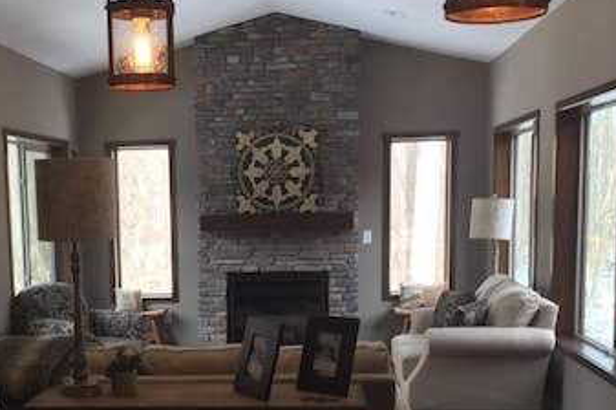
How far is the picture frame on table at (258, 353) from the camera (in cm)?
324.2
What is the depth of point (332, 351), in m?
3.211
